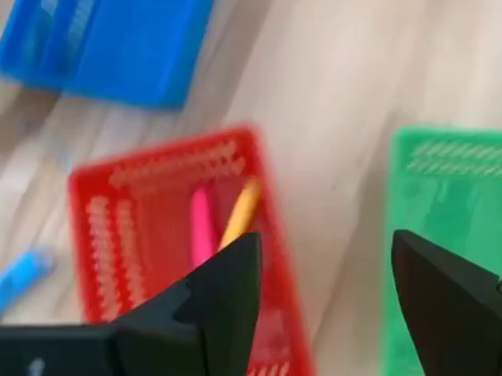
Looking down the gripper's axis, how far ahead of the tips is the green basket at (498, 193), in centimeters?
Approximately 14.4 centimeters.
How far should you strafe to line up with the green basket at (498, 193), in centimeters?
Best guess: 12.5 centimeters right.
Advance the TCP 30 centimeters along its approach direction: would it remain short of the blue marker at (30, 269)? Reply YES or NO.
NO
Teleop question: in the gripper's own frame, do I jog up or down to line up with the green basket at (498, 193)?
For pointing at the green basket at (498, 193), the required vertical shift in the gripper's frame is down.
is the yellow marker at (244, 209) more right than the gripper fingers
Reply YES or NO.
NO
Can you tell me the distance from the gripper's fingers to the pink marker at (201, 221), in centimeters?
Around 15.3 centimeters to the pink marker at (201, 221).
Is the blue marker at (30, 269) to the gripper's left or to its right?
Left, judging by the image.
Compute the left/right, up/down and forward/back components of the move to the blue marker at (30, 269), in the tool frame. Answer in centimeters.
In the end effector's own frame, reaching the blue marker at (30, 269) takes a move of 18.4 centimeters left, 8.4 centimeters down and 12.2 centimeters forward.
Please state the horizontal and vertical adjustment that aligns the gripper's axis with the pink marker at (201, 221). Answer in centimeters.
The alignment correction needed for the pink marker at (201, 221) in the gripper frame is 6.9 centimeters left and 5.1 centimeters down.
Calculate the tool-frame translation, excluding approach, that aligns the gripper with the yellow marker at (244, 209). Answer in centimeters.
It's 4.2 centimeters left and 4.5 centimeters down in the gripper's frame.
